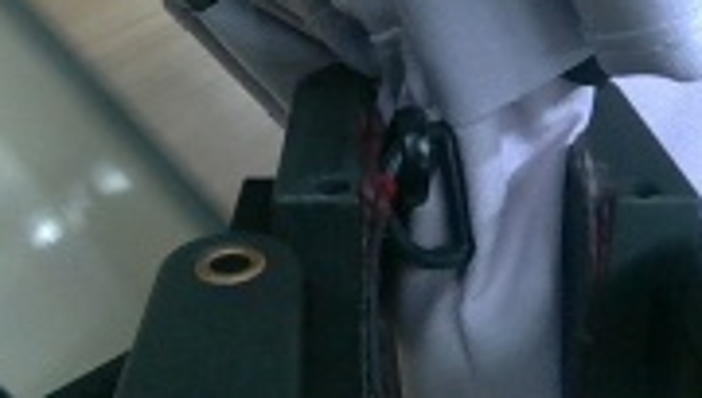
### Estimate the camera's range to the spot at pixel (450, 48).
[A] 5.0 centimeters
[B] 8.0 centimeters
B

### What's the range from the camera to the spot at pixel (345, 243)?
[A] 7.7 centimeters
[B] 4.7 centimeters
A

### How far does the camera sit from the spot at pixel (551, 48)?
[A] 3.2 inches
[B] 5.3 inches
A

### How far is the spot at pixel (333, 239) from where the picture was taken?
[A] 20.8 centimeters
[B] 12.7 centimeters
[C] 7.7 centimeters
C

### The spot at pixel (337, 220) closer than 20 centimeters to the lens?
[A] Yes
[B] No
A

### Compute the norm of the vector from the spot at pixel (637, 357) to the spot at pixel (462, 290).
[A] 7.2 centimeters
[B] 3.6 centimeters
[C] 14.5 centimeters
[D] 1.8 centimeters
D

